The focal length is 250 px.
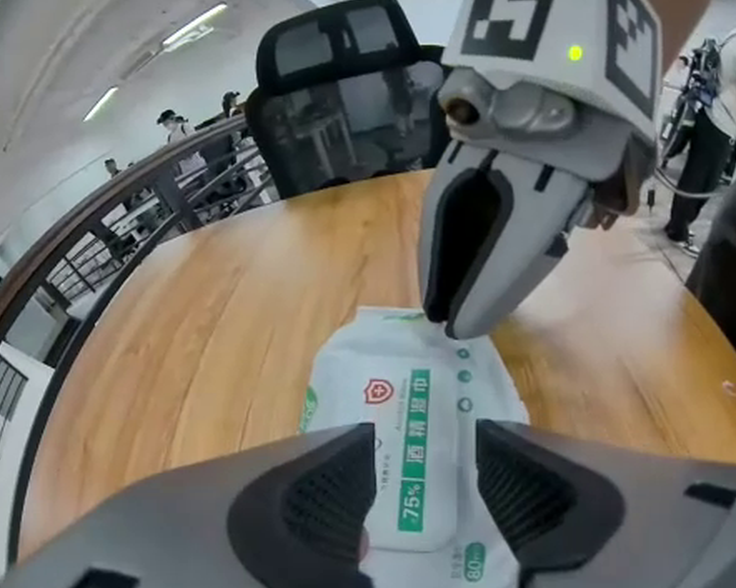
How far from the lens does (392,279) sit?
265 mm

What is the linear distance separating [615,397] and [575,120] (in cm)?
17.8

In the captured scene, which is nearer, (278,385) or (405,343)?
(405,343)

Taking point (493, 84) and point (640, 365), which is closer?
point (493, 84)

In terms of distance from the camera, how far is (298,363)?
219 millimetres

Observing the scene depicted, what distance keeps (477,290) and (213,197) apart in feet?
10.206

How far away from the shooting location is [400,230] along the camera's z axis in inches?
13.02

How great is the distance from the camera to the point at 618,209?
0.274ft

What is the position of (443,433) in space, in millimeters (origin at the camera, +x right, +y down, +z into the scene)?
(35, 70, 110)

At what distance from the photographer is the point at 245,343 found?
0.841 feet

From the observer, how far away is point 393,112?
1.686 feet

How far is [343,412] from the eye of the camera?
13.7 centimetres

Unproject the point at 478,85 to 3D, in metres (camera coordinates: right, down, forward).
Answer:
(0.046, -0.098, 0.090)

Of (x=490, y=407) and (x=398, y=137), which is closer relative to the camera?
(x=490, y=407)

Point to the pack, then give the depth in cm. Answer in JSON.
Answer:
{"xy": [413, 437], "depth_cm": 11.1}

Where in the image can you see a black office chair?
(338, 70)

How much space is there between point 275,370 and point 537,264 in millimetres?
218

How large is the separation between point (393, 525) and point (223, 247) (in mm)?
499

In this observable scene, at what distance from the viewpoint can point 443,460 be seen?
0.101 meters
